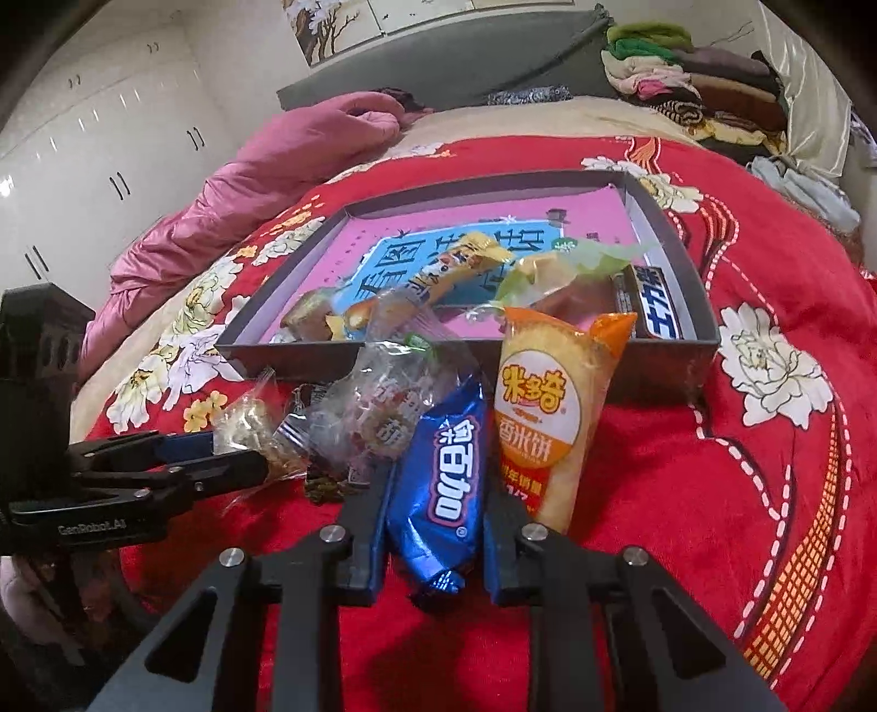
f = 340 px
Planning a pinch grasp on the blue snack pack: how wide is it?
=> Around 25 millimeters.
Depth of the dark shallow box from the viewer?
=> Around 117 millimeters.
How far off is the yellow snack bag near <555, 369> from the blue snack pack near <433, 515>?
=> Around 54 millimeters.
